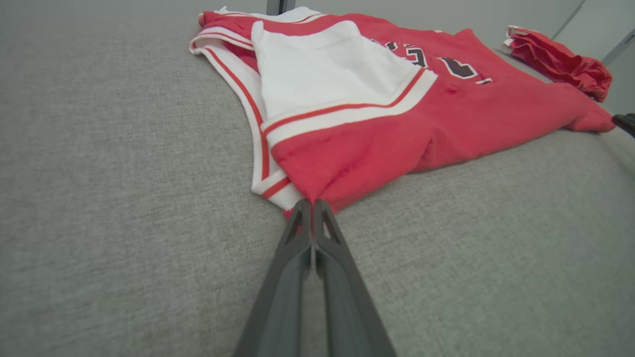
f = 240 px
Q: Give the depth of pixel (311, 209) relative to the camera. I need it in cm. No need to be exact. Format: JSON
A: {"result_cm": 10}
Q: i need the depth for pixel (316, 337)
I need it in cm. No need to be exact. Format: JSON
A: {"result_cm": 9}
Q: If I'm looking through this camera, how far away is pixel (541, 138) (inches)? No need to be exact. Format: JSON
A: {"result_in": 8}
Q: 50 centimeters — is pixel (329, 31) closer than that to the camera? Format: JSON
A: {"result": true}
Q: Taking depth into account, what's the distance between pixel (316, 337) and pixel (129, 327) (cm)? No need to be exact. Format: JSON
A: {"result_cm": 6}
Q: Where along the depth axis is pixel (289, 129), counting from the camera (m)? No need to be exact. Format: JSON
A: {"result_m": 0.12}
